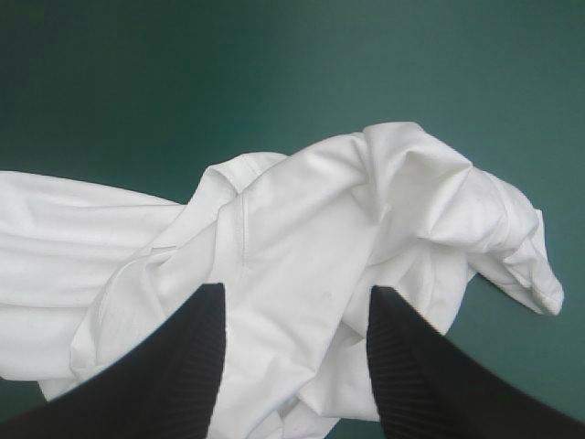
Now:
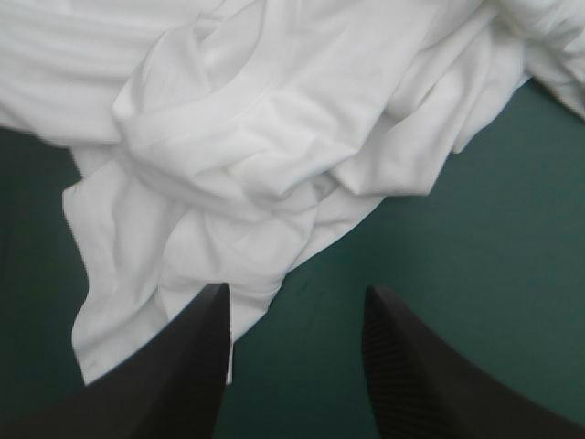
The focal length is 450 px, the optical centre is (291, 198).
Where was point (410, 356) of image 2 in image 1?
on the gripper
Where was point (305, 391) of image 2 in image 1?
out of view
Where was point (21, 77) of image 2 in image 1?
out of view
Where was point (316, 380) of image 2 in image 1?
out of view
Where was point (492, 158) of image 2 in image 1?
hidden
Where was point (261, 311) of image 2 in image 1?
out of view
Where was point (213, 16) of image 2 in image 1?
[168, 239]
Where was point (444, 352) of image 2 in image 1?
on the gripper
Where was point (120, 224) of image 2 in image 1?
out of view
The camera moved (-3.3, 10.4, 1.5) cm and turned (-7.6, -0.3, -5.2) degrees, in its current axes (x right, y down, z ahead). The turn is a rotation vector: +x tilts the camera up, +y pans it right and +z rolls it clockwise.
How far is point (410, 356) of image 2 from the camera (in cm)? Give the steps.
Same point in image 1: it moves with the camera, so can't triangulate
Estimated depth ≈ 8.4 cm
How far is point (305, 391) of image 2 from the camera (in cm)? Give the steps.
Same point in image 1: out of view, so can't triangulate
Estimated depth ≈ 30.5 cm
